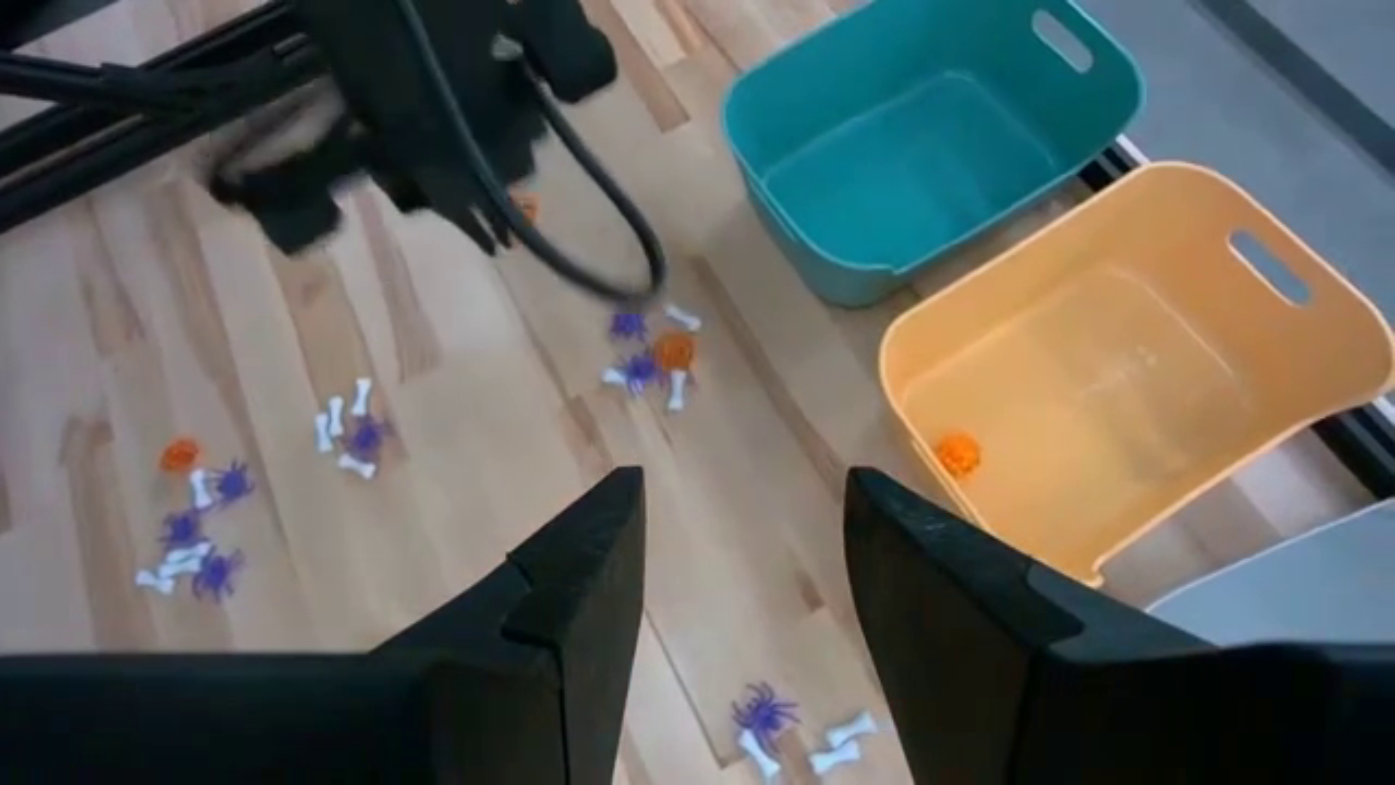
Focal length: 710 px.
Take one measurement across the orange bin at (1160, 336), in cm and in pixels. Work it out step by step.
Actual size ≈ 20.6 cm
Edge pixels: (941, 488), (1305, 245)
Size in the image = √((1305 − 941)² + (488 − 245)²) = 438 px
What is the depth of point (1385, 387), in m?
0.301
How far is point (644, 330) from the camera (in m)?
0.439
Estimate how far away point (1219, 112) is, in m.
1.396
